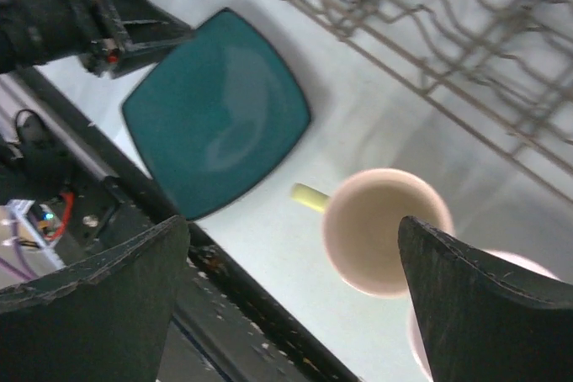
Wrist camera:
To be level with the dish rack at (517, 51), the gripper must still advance 197 mm.
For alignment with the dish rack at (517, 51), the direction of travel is right.
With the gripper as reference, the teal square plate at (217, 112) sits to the left.
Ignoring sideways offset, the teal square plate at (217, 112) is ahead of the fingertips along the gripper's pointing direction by 222 mm.
